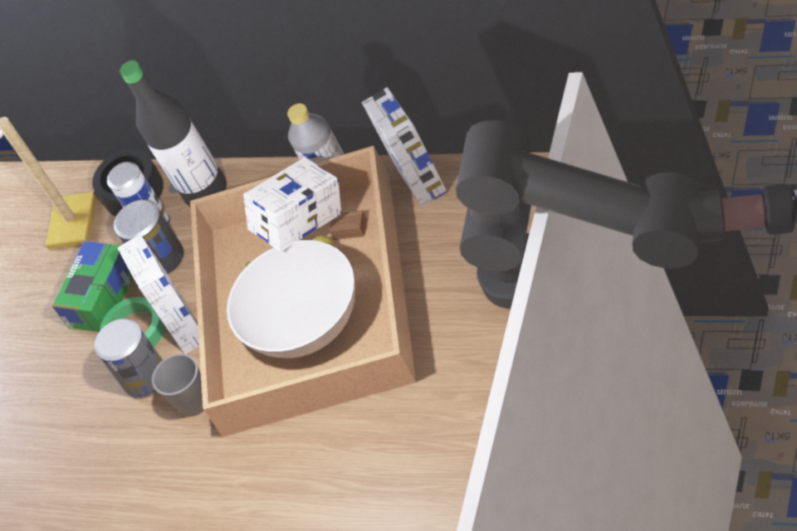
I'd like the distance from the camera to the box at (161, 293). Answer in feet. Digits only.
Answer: 12.3
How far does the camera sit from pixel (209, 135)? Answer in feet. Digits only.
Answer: 15.0
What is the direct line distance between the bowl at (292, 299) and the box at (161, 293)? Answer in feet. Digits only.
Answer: 0.7
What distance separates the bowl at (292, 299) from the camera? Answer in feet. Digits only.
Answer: 12.6
